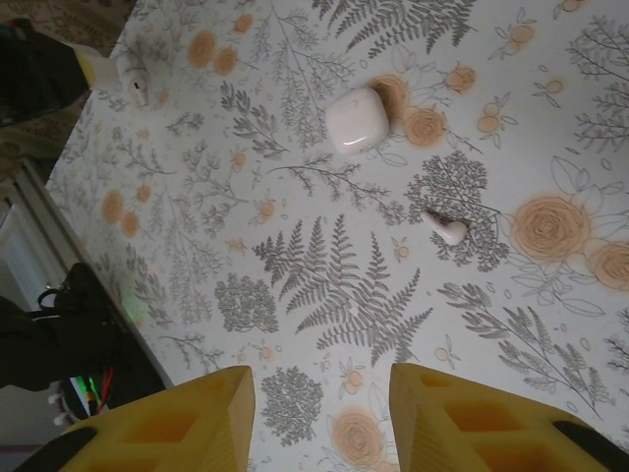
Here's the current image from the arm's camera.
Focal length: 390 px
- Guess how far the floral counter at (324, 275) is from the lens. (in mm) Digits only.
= 302
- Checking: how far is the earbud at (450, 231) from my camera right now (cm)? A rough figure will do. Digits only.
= 25
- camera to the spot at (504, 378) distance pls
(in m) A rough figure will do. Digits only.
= 0.24
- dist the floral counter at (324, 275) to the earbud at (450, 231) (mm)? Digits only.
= 102
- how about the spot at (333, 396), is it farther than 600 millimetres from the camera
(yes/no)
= No.
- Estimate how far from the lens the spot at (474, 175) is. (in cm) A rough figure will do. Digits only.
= 26
